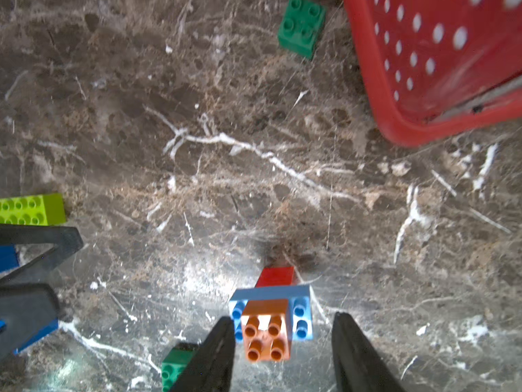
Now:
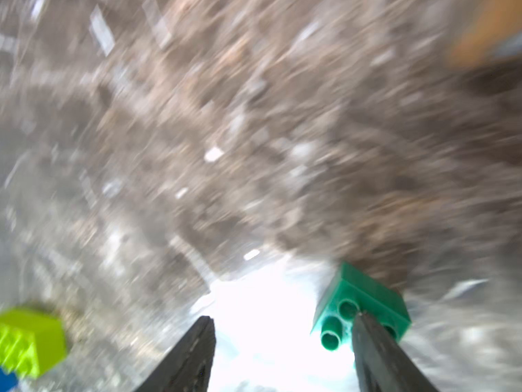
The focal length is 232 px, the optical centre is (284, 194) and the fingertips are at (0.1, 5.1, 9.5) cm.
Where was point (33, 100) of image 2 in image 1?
[31, 31]
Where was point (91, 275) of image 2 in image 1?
[84, 151]
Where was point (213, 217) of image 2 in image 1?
[172, 87]
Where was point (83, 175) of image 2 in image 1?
[76, 79]
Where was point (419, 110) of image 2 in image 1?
[272, 11]
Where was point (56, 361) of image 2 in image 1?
[60, 220]
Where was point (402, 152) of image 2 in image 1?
[267, 33]
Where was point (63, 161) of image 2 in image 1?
[59, 71]
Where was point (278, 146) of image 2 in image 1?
[207, 37]
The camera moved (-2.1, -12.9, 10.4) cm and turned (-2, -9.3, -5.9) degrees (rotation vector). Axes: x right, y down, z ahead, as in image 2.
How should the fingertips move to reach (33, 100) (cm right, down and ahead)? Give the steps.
In image 1: (31, 31)
Lens distortion: small
With the camera's turn undone = (31, 31) rotated by (2, 9.3, 5.9) degrees = (112, 22)
Shift in x = 112 − 33 = 79 px
Pixels from centre = 112 − 284 = -172 px
Depth = (focal length × move right − pixels from centre × move ahead) ÷ shift = (232 × (-2.1) − (-172) × 10.4) ÷ 79 = (-487.2 − (-1788.8)) ÷ 79 = 1301.6 ÷ 79 = 16.5 cm
Right of the camera ≈ -18.0 cm
Down from the camera ≈ -6.3 cm
Offset = (right, down, depth) − fingertips = (-18.0, -6.3, 16.5) − (0.1, 5.1, 9.5) = (-18.1, -11.4, 7.0) cm
Would the fingertips close on that exact spot? no
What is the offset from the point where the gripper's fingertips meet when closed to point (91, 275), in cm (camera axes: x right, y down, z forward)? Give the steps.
In image 1: (84, 151)
Lens distortion: small
With the camera's turn undone = (84, 151) rotated by (2, 9.3, 5.9) degrees = (146, 131)
Shift in y = 131 − 275 = -144 px
Pixels from centre = 131 − 194 = -63 px
Depth = (focal length × move down − pixels from centre × move ahead) ÷ shift = (232 × (-12.9) − (-63) × 10.4) ÷ (-144) = (-2992.8 − (-655.2)) ÷ (-144) = -2337.6 ÷ (-144) = 16.2 cm
Right of the camera ≈ -13.6 cm
Down from the camera ≈ 5.3 cm
Offset = (right, down, depth) − fingertips = (-13.6, 5.3, 16.2) − (0.1, 5.1, 9.5) = (-13.7, 0.2, 6.7) cm
Would the fingertips close on that exact spot? no
